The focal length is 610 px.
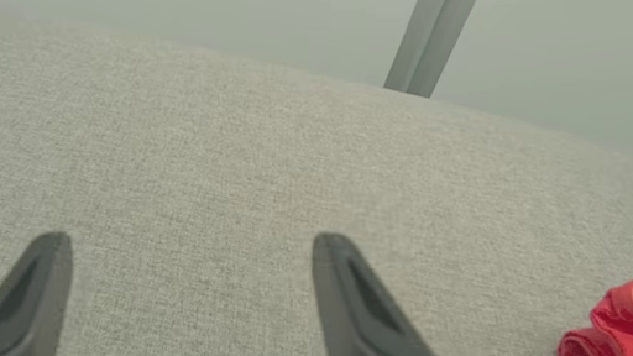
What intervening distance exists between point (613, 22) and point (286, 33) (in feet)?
1.217

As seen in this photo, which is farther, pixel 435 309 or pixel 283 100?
pixel 283 100

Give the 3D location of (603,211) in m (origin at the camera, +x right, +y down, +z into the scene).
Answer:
(0.166, 0.021, 0.401)

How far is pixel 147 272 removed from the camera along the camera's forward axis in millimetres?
241

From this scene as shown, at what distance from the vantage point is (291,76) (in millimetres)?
462

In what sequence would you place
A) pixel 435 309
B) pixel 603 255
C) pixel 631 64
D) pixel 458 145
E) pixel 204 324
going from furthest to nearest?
pixel 631 64 → pixel 458 145 → pixel 603 255 → pixel 435 309 → pixel 204 324

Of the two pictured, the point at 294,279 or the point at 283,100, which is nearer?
the point at 294,279

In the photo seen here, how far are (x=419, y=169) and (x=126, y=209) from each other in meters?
0.181

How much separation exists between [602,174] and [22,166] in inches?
14.68

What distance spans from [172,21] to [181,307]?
21.74 inches

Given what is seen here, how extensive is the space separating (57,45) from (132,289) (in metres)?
0.232

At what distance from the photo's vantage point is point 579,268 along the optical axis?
339mm

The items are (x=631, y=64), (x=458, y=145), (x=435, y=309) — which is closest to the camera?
(x=435, y=309)

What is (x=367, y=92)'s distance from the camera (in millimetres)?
470

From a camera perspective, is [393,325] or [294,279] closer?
[393,325]

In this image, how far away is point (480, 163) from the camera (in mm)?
409

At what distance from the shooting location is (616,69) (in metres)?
0.827

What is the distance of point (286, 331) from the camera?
24.0cm

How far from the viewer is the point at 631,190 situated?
44.5cm

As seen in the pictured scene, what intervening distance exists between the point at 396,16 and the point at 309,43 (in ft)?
0.331

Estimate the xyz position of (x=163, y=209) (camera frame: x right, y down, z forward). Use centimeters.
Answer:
(-7.0, 1.5, 27.6)

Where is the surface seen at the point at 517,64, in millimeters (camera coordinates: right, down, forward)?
(233, -133, 807)

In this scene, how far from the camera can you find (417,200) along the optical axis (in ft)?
1.140
